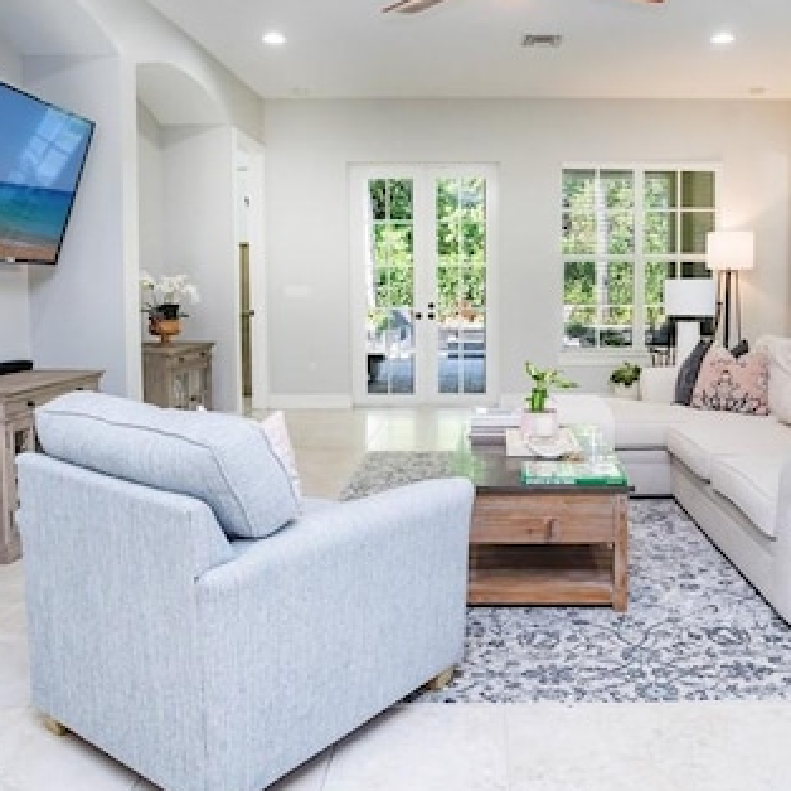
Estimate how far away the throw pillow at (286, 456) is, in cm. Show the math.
Edge pixels: (274, 411), (296, 496)
True size ≈ 24.9 cm
Apparent size = √((296 − 274)² + (496 − 411)²) = 88 px
Focal length ≈ 700 px
Depth = focal length × true size / apparent size = 700 × 24.9 / 88 = 198.1 cm
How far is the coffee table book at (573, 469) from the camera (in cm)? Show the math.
Edge pixels: (519, 471), (623, 471)
True size ≈ 37.8 cm
Apparent size = 623 − 519 = 104 px
Depth = focal length × true size / apparent size = 700 × 37.8 / 104 = 254.4 cm
